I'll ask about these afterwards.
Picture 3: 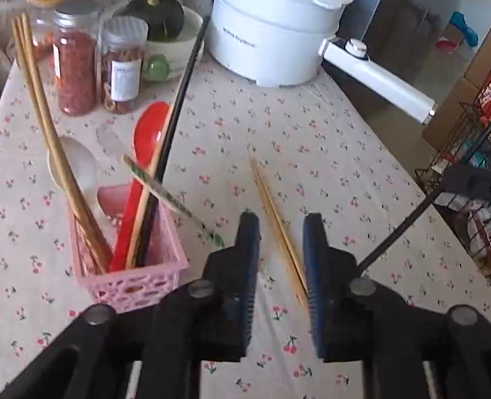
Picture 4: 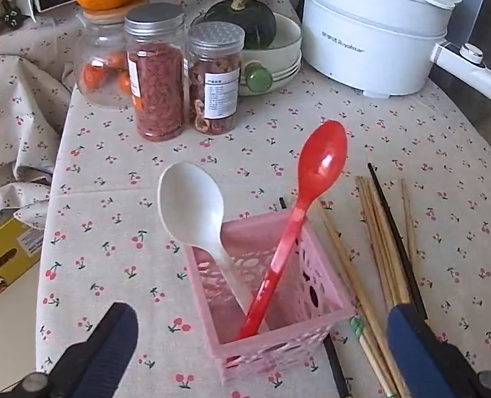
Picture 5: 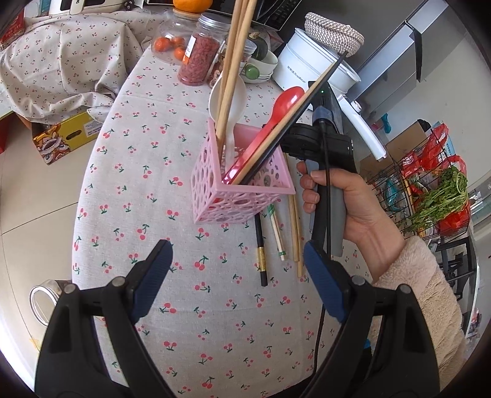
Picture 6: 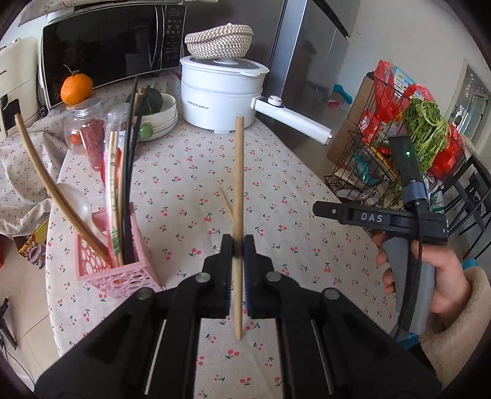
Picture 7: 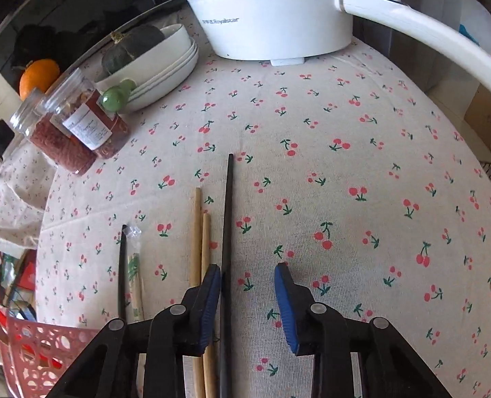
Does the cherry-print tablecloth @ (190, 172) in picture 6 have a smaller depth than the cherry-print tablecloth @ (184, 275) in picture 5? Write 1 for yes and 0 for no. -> 0
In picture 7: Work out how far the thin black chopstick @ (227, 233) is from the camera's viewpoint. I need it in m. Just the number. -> 0.141
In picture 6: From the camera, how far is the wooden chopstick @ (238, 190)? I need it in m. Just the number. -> 0.138
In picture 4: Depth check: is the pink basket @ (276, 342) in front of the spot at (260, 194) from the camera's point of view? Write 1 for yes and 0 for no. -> 1
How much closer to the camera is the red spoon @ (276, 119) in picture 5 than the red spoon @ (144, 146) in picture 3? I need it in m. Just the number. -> 0.071
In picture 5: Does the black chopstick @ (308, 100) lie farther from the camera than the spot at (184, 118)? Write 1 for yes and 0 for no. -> 0
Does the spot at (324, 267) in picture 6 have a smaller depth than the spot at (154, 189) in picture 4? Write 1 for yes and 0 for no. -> 1
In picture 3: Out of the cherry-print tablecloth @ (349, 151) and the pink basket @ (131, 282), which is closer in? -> pink basket
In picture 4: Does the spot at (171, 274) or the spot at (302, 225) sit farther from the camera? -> spot at (171, 274)
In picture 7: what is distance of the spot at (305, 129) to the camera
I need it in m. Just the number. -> 0.168
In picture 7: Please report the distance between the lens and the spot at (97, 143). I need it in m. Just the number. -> 0.199
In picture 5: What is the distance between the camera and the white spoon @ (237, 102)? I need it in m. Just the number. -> 0.156
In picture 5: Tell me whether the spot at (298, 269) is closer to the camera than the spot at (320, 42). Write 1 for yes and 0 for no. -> 1
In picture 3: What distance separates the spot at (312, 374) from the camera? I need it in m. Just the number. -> 0.277
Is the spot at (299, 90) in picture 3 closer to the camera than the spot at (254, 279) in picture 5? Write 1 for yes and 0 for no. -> 0
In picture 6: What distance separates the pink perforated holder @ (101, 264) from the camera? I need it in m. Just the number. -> 0.172
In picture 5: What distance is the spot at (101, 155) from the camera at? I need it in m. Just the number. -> 0.198
